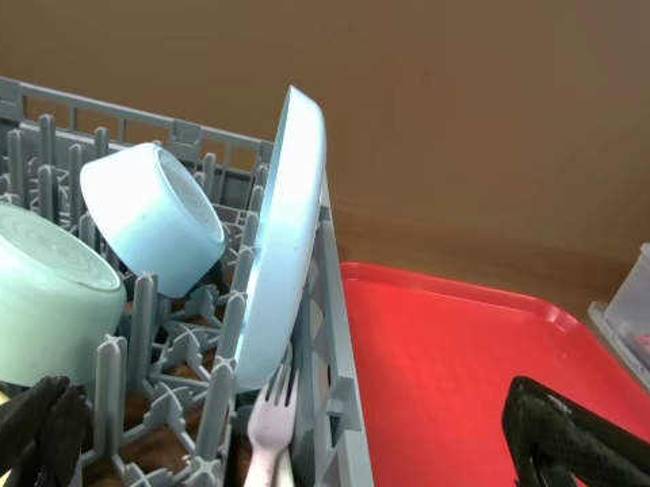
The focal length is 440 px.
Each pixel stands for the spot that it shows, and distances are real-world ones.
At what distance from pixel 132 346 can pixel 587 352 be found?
450mm

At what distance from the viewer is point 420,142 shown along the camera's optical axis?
615 mm

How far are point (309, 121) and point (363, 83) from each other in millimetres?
395

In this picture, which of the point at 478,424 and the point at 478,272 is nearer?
the point at 478,424

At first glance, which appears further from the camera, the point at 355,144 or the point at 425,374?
the point at 355,144

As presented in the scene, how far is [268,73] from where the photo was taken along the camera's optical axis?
1.793 ft

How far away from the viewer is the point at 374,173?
0.630 m

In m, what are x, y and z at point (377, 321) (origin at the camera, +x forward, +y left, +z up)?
(0.421, -0.049, -0.074)

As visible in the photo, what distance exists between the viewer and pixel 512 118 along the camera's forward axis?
61.2cm

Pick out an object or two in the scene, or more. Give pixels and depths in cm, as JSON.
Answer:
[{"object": "white fork", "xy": [270, 411], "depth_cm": 25.0}]

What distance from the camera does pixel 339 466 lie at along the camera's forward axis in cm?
18.6

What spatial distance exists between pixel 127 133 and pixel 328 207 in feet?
0.804

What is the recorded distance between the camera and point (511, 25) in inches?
21.68

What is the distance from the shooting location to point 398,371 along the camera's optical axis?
1.207 ft

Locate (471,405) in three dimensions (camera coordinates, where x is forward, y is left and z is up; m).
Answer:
(0.359, -0.117, -0.130)

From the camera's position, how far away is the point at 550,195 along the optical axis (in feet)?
2.239

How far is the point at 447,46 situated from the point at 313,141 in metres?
0.435

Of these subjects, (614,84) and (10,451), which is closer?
(10,451)
